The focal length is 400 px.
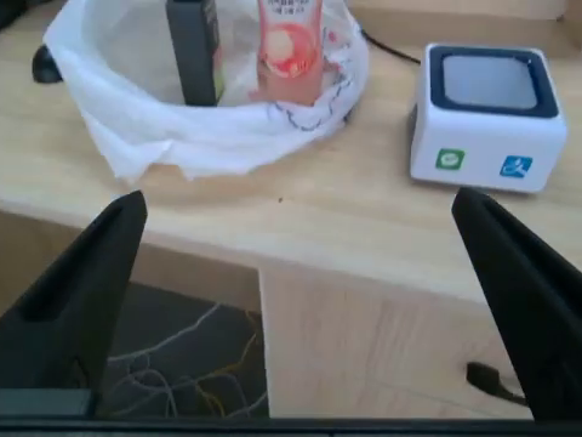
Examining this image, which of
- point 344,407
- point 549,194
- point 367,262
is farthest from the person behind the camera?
point 344,407

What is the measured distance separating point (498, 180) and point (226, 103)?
26.0 cm

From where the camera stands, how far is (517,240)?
102 millimetres

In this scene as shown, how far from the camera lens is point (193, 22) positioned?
1.134 feet

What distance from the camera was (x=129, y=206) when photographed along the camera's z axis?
110 mm

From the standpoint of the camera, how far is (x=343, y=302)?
11.59 inches

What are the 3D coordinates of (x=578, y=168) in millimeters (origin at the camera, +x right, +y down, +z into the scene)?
(240, -42, 339)

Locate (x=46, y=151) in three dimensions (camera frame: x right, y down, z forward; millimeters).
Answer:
(-230, -63, 362)

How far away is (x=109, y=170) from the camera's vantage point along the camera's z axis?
0.34m

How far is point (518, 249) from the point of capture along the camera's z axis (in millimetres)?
98

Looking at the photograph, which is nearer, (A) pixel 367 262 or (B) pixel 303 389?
(A) pixel 367 262

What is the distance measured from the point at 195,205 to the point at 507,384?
0.909 ft

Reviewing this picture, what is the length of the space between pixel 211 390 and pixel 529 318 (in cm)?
118.3

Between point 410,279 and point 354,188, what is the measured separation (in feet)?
0.29

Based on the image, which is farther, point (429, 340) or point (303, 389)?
point (303, 389)

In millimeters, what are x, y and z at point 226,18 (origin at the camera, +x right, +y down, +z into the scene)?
(-76, -235, 461)

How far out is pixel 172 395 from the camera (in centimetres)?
112.8

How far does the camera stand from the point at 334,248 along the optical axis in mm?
284

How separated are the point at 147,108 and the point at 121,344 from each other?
1094 millimetres

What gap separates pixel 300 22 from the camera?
0.34 metres

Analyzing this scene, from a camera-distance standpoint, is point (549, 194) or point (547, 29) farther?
point (547, 29)

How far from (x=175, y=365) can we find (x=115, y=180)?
990mm

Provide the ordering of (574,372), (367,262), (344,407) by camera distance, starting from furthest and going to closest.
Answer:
(344,407), (367,262), (574,372)
